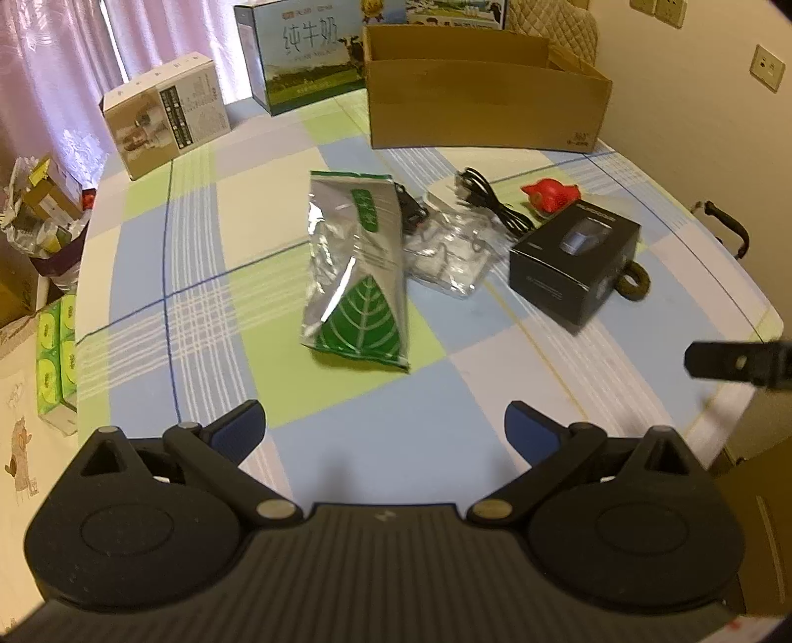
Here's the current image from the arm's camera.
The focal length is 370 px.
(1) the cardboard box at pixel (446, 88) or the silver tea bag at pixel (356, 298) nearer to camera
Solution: The silver tea bag
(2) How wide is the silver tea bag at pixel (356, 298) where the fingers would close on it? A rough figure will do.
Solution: 8 cm
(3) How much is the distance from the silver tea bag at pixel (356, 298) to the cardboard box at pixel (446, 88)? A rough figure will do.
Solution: 29 cm
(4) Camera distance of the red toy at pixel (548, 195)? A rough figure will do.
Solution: 34 cm
